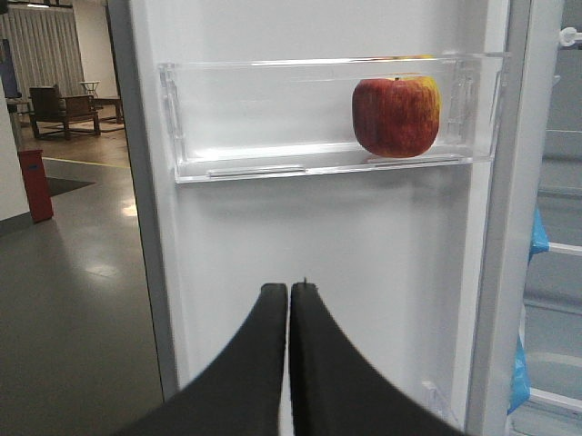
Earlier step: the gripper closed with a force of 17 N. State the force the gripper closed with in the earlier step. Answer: The gripper closed with a force of 17 N.
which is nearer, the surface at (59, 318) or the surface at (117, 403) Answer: surface at (117, 403)
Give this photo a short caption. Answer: Apple on a fridge door shelf
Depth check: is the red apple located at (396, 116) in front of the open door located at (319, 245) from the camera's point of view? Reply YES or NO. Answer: YES
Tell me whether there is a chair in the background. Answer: Yes, at the left.
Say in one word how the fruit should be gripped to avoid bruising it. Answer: Gently
